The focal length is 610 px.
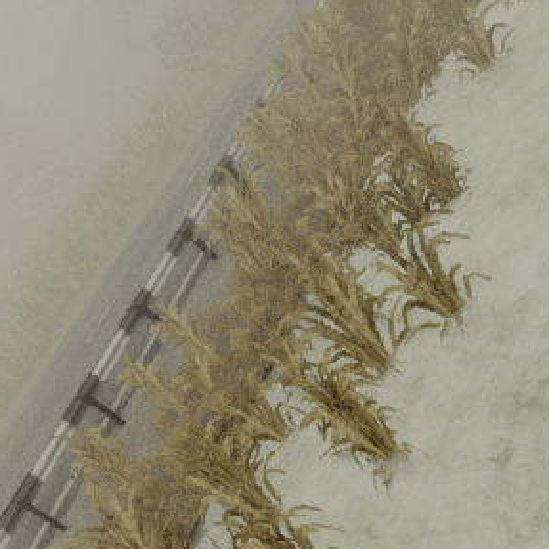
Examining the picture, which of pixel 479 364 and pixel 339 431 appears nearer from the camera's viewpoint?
pixel 339 431

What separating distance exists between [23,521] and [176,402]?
3.92m

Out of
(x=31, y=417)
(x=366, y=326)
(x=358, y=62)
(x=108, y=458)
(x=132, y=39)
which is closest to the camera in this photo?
(x=366, y=326)

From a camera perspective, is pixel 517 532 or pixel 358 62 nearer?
pixel 517 532

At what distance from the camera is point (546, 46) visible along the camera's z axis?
10745mm

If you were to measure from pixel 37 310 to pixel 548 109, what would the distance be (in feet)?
55.5

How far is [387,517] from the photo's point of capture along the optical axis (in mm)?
5907

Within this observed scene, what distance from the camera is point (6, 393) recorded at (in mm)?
18552

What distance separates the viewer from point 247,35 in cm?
3078

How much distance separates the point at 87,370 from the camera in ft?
42.2

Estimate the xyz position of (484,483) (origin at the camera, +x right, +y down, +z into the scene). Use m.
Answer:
(1.81, 1.86, 5.51)

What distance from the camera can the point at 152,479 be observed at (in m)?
7.36

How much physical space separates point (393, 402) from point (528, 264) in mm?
2057

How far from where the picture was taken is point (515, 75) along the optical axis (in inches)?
425

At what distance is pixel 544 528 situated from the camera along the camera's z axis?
4856 millimetres

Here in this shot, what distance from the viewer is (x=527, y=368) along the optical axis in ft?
20.3

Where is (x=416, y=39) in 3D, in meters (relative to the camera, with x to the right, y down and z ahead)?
(2.12, -3.63, 11.09)

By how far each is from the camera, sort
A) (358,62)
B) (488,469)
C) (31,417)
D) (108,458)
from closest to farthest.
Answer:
(488,469) < (108,458) < (358,62) < (31,417)

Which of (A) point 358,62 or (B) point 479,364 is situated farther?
(A) point 358,62

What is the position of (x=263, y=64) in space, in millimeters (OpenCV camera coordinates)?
(-616, -6863, 22288)

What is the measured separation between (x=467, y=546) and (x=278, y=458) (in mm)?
2767
